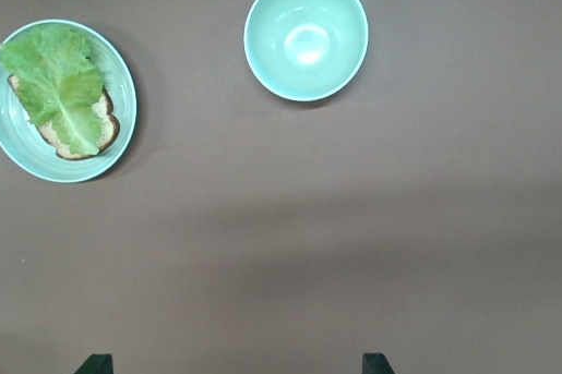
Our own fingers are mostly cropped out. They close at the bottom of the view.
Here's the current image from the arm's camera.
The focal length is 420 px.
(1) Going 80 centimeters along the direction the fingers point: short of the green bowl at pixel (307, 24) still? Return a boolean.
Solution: False
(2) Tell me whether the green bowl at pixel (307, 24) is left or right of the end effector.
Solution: Right.
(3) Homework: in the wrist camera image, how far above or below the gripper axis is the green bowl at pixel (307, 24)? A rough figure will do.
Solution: Up by 24 centimeters.
